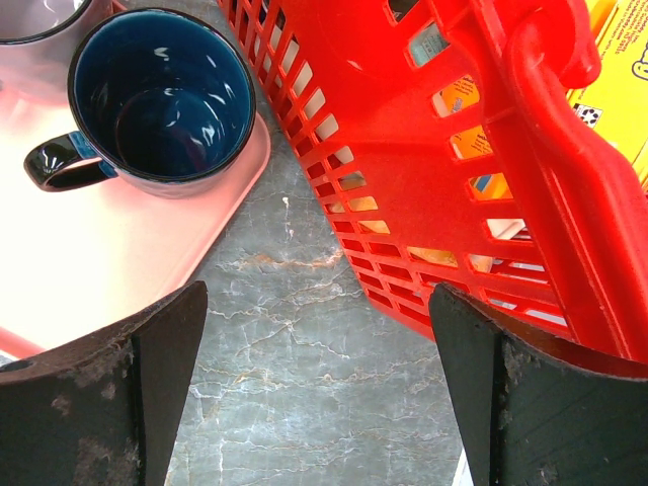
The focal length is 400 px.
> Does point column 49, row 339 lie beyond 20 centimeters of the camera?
Yes.
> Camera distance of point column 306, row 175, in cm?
30.0 centimeters.
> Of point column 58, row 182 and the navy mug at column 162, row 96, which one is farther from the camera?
The navy mug at column 162, row 96.
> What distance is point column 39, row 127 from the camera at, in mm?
251 millimeters.
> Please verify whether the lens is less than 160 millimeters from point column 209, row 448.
No.
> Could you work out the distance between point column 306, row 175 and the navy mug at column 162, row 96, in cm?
11.3 centimeters.
